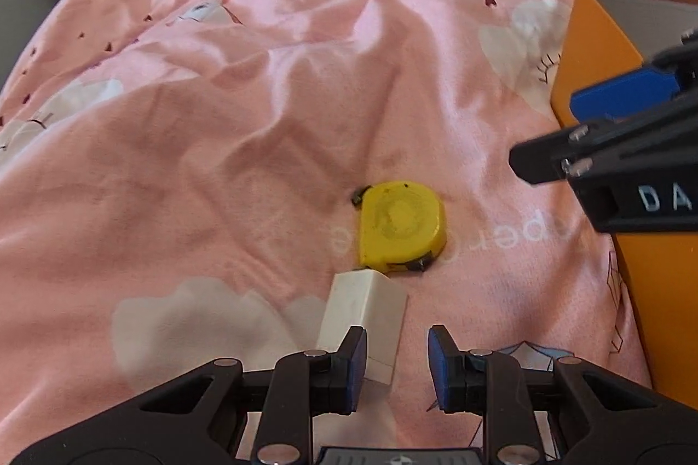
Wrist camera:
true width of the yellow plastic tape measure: 50 millimetres.
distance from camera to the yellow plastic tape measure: 233 millimetres.
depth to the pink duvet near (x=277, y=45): 280 millimetres.
